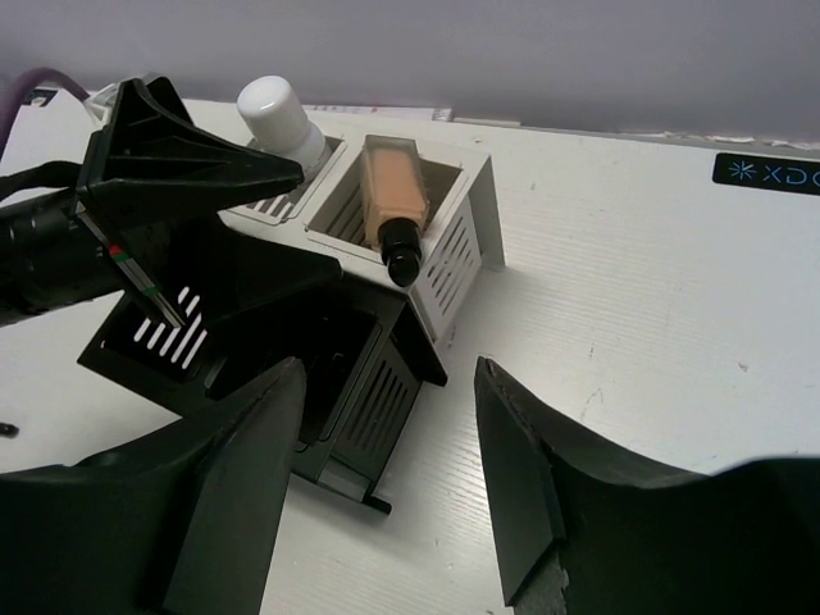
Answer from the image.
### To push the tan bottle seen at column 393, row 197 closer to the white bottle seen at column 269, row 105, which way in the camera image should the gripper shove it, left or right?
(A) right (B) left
B

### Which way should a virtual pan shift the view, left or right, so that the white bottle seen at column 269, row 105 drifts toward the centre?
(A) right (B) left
B

